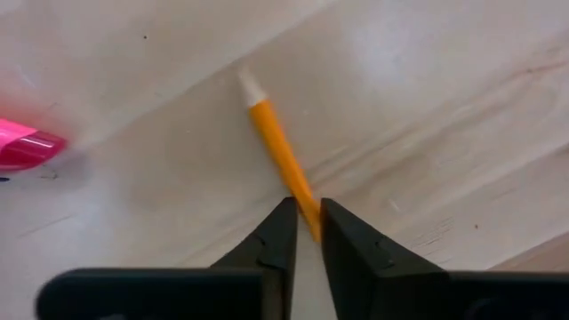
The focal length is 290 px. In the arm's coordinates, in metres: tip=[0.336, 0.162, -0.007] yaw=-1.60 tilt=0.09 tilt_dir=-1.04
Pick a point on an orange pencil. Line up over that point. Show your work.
Orange pencil: pixel (276, 143)
Going straight down, the gripper lands at: (312, 209)
Offset right in the image ≈ -0.013 m
Offset up in the image ≈ 0.027 m
Image right, in the arm's axes = (cos(yaw), sin(yaw)) = (cos(-1.60), sin(-1.60)) = (-0.029, -1.000)
Image up, in the arm's axes = (-sin(yaw), cos(yaw)) = (1.000, -0.029)
Move = offset right · image right + offset up · image up = -0.013 · (-0.029, -1.000) + 0.027 · (1.000, -0.029) = (0.027, 0.012) m
Target = tip + move = (0.336, 0.162) + (0.027, 0.012) = (0.363, 0.174) m
Distance to move = √(0.027² + 0.012²) = 0.030 m
Lined up already (within 0.02 m)? 0.030 ≥ 0.02, so no
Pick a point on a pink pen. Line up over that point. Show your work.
Pink pen: pixel (22, 147)
Going straight down, the gripper lands at: (312, 209)
Offset right in the image ≈ -0.093 m
Offset up in the image ≈ 0.029 m
Image right, in the arm's axes = (cos(yaw), sin(yaw)) = (cos(-1.60), sin(-1.60)) = (-0.029, -1.000)
Image up, in the arm's axes = (-sin(yaw), cos(yaw)) = (1.000, -0.029)
Move = offset right · image right + offset up · image up = -0.093 · (-0.029, -1.000) + 0.029 · (1.000, -0.029) = (0.032, 0.092) m
Target = tip + move = (0.336, 0.162) + (0.032, 0.092) = (0.368, 0.254) m
Distance to move = √(0.032² + 0.092²) = 0.097 m
Lined up already (within 0.02 m)? 0.097 ≥ 0.02, so no
